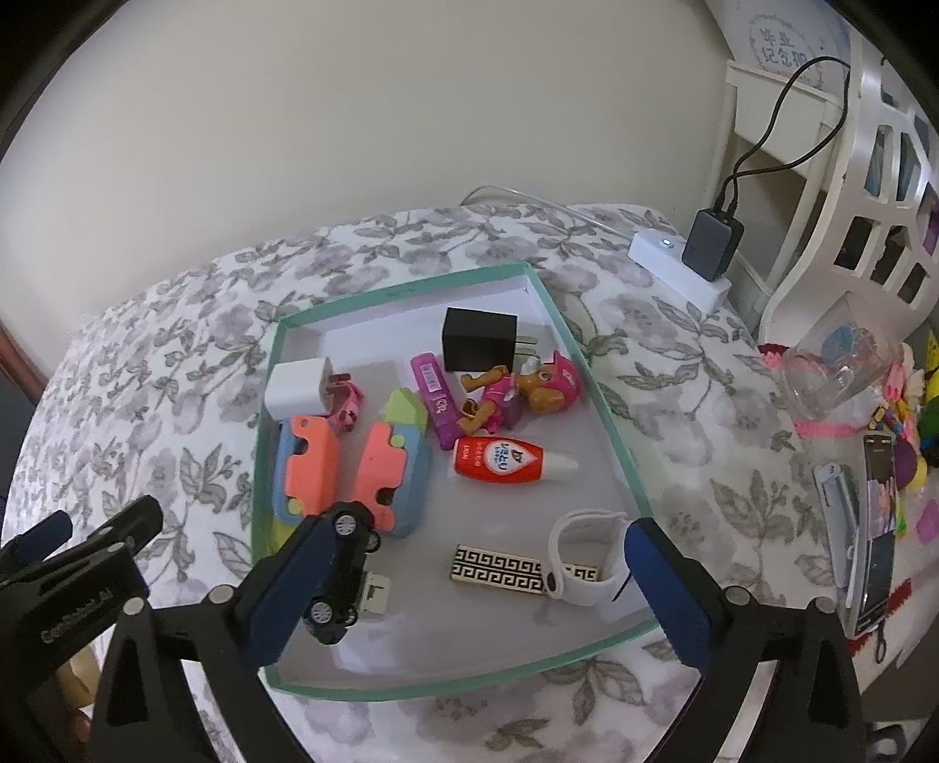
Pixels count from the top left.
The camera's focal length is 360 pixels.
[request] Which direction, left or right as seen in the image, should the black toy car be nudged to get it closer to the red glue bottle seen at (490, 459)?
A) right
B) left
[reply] A) right
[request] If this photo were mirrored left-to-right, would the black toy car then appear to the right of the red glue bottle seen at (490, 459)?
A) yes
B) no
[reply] A) yes
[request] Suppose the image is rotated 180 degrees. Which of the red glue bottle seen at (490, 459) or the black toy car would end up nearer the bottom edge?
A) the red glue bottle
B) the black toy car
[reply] A) the red glue bottle
